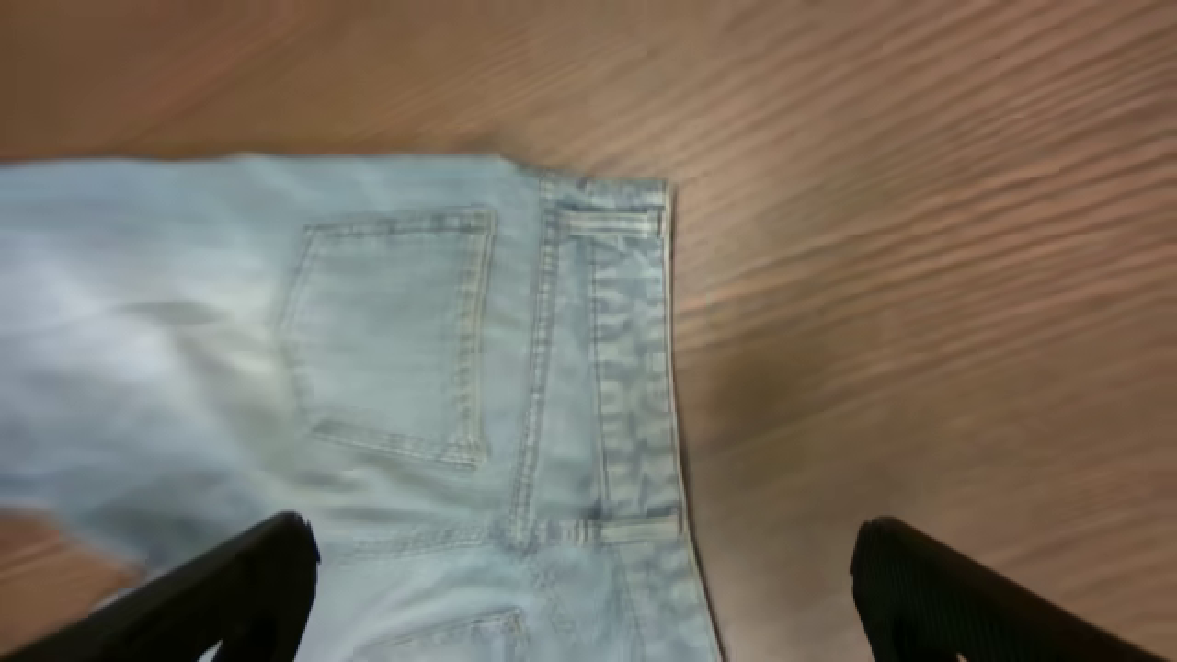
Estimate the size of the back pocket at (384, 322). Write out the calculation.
Physical size ≈ 13.2 cm
Opposite edges: (379, 451), (389, 216)
Apparent size = √((389 − 379)² + (451 − 216)²) = 235 px
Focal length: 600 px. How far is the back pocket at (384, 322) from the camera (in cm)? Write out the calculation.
Depth = focal length × physical size / apparent size = 600 × 13.2 / 235 = 33.7 cm
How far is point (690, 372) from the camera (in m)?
0.30
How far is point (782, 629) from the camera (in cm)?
30.0
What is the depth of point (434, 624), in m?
0.33
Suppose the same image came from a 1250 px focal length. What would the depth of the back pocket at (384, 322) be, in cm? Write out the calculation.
Depth = focal length × physical size / apparent size = 1250 × 13.2 / 235 = 70.2 cm
